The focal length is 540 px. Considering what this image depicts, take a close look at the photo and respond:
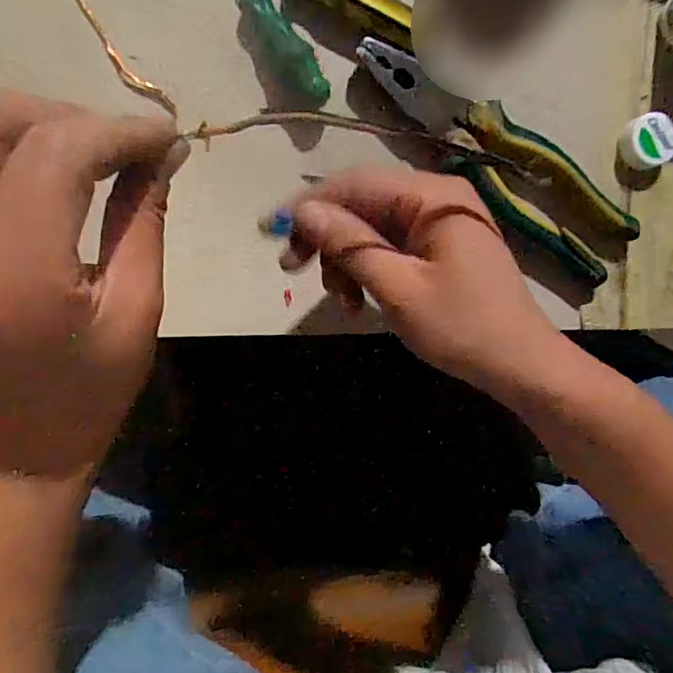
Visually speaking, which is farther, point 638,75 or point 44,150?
point 638,75

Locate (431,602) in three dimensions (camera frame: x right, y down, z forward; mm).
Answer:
(104, 289, 593)

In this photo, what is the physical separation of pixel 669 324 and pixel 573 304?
0.072m

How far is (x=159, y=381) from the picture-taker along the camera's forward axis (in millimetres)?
626

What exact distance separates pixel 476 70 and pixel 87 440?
1.023ft

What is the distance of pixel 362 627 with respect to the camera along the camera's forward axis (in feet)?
2.006

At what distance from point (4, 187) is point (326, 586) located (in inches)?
22.97

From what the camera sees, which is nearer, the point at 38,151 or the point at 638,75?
the point at 38,151

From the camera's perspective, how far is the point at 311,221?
0.228m

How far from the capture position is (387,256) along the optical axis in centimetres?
21.8

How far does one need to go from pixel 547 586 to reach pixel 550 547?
0.027m

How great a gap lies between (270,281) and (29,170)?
6.76 inches

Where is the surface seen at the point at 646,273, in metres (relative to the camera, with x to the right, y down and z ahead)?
(0.199, -0.041, 0.336)

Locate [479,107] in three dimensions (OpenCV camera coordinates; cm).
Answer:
(8.0, -12.8, 29.3)

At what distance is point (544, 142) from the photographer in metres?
0.302

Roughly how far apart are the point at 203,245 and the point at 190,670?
0.285 meters

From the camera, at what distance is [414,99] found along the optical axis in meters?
0.290

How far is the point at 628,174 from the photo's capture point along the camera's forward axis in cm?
32.4

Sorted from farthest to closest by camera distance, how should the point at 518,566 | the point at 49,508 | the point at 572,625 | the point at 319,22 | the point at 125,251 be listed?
the point at 518,566 → the point at 572,625 → the point at 319,22 → the point at 49,508 → the point at 125,251

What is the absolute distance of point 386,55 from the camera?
0.287m

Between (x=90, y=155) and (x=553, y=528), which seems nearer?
(x=90, y=155)

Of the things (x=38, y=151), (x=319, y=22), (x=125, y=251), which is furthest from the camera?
(x=319, y=22)

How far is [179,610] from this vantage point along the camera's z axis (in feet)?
1.286
